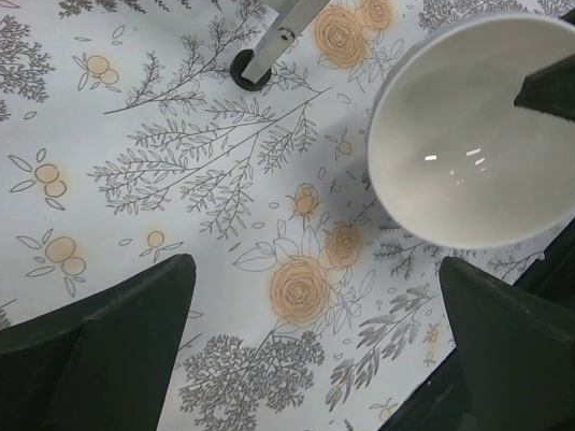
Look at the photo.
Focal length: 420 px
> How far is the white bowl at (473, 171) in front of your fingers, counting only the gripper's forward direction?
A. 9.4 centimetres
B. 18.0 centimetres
A
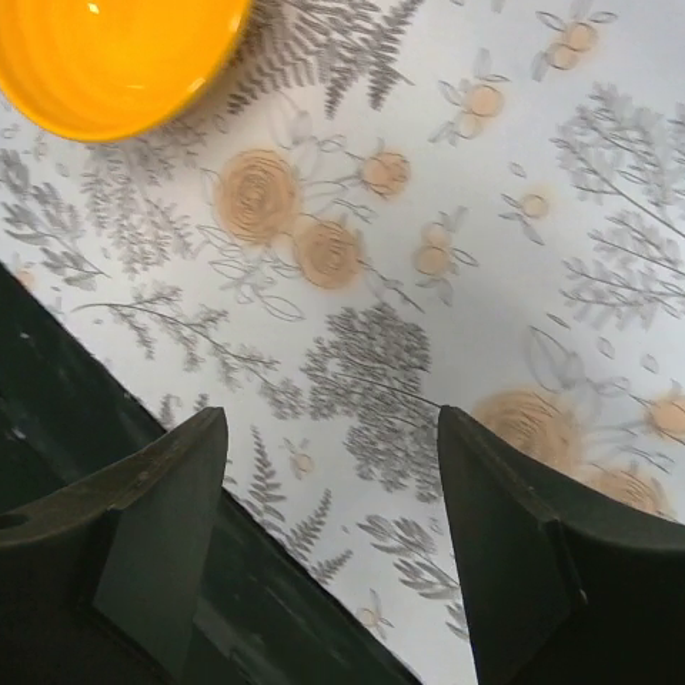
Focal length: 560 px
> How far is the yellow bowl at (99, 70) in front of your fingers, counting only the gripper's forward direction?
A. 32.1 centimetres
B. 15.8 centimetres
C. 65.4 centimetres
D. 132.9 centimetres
B
